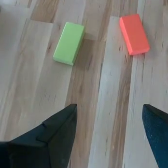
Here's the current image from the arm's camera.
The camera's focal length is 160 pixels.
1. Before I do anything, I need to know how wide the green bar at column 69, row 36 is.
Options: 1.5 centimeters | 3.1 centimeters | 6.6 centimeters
3.1 centimeters
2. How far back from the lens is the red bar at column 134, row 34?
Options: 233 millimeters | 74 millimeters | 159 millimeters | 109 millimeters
233 millimeters
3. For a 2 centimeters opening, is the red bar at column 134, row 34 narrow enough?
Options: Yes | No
No
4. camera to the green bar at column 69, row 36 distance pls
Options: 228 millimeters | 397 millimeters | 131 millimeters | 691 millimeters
228 millimeters
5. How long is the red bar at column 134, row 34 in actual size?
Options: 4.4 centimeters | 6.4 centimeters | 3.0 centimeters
6.4 centimeters
